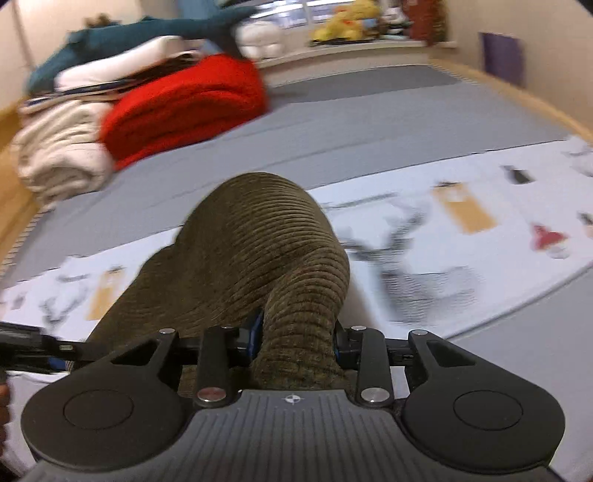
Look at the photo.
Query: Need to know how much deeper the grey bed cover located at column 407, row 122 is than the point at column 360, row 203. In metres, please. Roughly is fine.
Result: Around 0.18 metres.
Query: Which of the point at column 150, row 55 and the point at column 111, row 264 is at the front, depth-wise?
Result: The point at column 111, row 264.
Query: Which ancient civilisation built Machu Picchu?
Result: The Inca
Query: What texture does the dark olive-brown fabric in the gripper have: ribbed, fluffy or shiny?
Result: Ribbed
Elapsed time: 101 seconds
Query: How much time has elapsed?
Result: 101 seconds
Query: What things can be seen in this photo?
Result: A black gripper, dark olive-brown fabric, a grey bed cover, a white patterned cloth, folded textiles, a red bundle and soft toys.
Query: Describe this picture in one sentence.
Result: A black gripper holds a bunched-up piece of dark olive-brown ribbed fabric above a bed with a grey cover and a white patterned cloth, with folded textiles and soft toys in the background.
